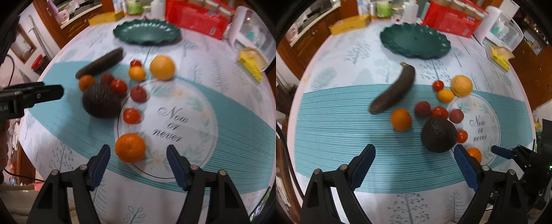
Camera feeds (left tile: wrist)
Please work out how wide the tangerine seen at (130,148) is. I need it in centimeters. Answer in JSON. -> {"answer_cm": 4.5}
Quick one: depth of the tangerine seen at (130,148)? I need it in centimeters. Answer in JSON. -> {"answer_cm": 13.9}
